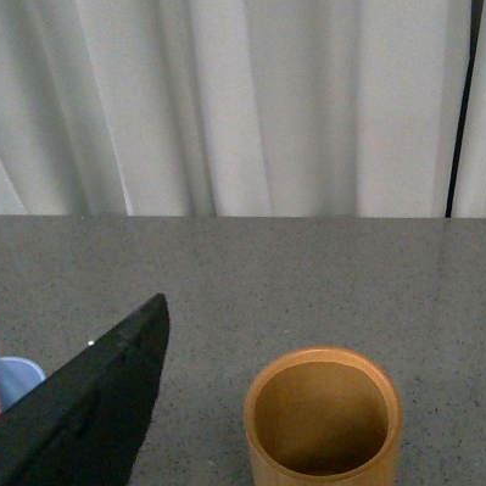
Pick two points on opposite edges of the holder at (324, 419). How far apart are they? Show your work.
True span ≈ 8.2 cm
Edges: (244, 416), (402, 416)
Span in the image = 402 − 244 = 158 px
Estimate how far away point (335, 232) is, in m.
0.617
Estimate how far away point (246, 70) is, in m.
0.544
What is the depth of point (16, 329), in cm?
48.5
